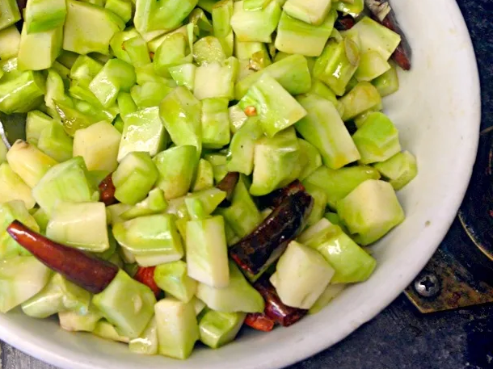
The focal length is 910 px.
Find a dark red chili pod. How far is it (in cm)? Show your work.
Pixel: (65, 259)
Edge pixels: (6, 228), (110, 282)
Size in the image = sqrt((110 - 6)^2 + (282 - 228)^2) = 117 px
Physical size ≈ 4.2 cm
Distance from the camera = focal length * physical size / size in the image = 910 * 4.2 / 117 = 32.7 cm
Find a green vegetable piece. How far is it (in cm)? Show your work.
Pixel: (327, 132)
Edge pixels: (304, 96), (347, 164)
Size in the image = sqrt((347 - 304)^2 + (164 - 96)^2) = 80 px
Physical size ≈ 3.2 cm
Distance from the camera = focal length * physical size / size in the image = 910 * 3.2 / 80 = 36.4 cm
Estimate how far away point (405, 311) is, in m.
0.382
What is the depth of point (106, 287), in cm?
33.2
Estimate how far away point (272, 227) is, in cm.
33.9
